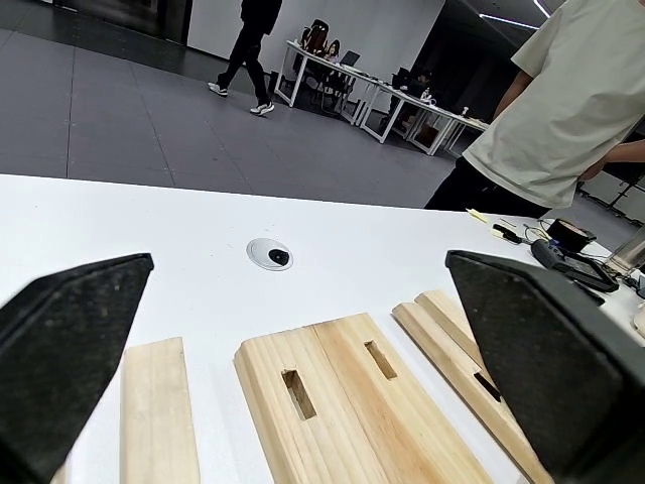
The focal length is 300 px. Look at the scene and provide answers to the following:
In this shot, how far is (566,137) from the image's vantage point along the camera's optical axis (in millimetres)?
941

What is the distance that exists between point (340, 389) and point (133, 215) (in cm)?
28.7

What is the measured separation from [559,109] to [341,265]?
3.211ft

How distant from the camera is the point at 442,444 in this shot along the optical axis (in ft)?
0.753

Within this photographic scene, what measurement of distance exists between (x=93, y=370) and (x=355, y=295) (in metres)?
0.320

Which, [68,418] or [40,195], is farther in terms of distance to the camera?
[40,195]

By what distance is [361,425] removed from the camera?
217mm

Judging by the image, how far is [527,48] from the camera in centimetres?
98.9

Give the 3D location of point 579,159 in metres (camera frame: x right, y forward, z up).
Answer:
(0.819, 0.958, 0.300)

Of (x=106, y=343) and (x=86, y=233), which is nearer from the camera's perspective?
(x=106, y=343)

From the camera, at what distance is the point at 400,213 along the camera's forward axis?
2.248 feet

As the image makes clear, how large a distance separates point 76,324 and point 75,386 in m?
0.013

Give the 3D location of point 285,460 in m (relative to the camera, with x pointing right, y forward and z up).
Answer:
(-0.021, 0.184, -0.123)

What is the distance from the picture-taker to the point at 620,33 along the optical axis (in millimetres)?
820

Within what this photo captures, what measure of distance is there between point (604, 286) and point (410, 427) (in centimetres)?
81.4

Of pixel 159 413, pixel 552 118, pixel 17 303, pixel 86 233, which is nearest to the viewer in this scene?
pixel 17 303

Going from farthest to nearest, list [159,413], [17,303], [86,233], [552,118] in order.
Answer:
[552,118]
[86,233]
[159,413]
[17,303]

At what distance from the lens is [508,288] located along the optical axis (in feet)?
0.227

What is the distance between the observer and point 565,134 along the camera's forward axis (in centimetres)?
93.9

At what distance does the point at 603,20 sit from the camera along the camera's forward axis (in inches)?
32.90

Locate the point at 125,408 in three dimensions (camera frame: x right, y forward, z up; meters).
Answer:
(-0.114, 0.180, -0.091)

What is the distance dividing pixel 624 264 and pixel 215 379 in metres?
1.169

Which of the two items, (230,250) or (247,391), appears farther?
(230,250)
